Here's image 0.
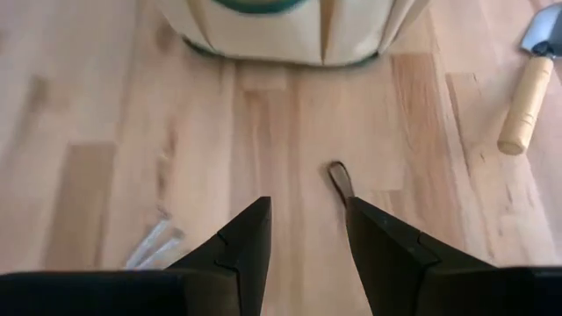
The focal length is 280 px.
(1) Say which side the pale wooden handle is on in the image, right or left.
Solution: right
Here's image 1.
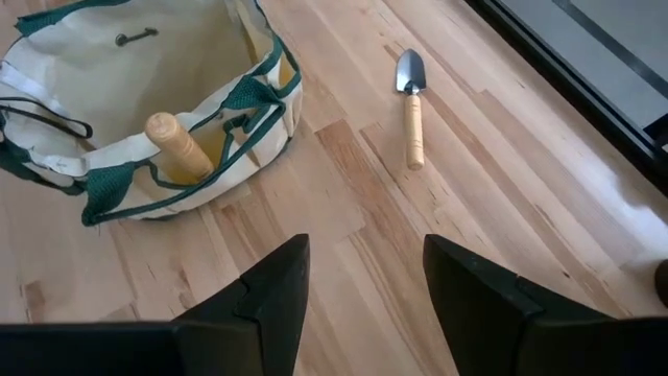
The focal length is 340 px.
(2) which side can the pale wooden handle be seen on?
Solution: left
